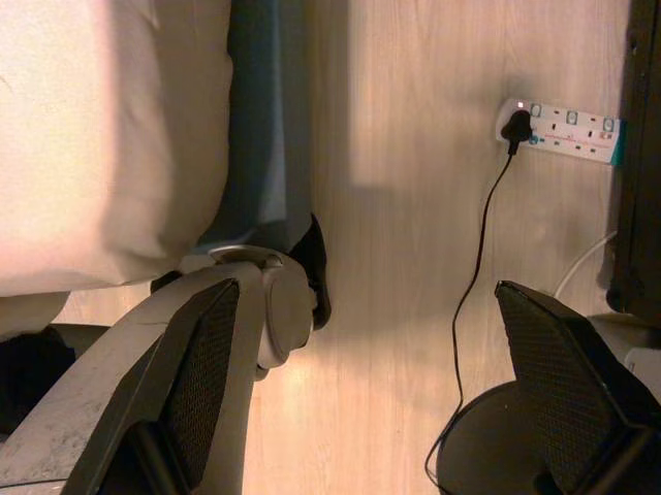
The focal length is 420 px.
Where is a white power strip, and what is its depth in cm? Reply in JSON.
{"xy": [563, 129], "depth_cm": 55.8}
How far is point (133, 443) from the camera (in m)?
0.065
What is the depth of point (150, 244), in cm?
21.4
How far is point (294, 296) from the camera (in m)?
0.337
